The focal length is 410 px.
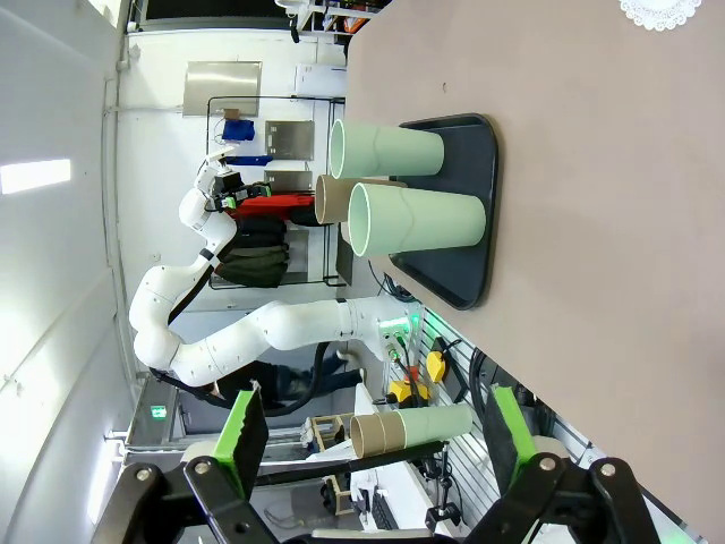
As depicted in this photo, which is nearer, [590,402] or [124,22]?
[590,402]

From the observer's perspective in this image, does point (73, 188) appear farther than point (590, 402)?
Yes

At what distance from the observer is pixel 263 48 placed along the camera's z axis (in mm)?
3654

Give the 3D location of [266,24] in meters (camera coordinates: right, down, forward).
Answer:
(-0.861, -2.681, 3.611)

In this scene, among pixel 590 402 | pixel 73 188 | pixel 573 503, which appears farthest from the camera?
pixel 73 188

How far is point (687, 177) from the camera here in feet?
0.755

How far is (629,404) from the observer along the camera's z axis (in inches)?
11.98

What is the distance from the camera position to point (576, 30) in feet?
1.033

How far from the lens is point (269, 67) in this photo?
12.168ft

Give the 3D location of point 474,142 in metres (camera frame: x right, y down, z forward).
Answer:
(0.161, -0.186, 0.501)

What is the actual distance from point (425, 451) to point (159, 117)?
13.816 ft

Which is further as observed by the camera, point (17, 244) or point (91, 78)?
point (91, 78)

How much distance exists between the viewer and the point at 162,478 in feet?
0.293

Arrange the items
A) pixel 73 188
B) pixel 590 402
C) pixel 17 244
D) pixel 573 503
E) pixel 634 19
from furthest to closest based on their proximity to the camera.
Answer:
pixel 73 188 → pixel 17 244 → pixel 590 402 → pixel 634 19 → pixel 573 503

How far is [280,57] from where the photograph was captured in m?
3.687

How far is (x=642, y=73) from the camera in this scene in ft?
0.819

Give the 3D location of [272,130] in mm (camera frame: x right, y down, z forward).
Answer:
(-767, -1512, 3824)

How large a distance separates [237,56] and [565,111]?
416.9cm

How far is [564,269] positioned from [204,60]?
170.27 inches

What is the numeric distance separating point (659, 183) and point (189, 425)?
4.906m

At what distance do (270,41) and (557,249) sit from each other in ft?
13.708

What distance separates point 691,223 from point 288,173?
390.6 cm

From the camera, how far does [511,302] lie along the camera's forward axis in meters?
0.491
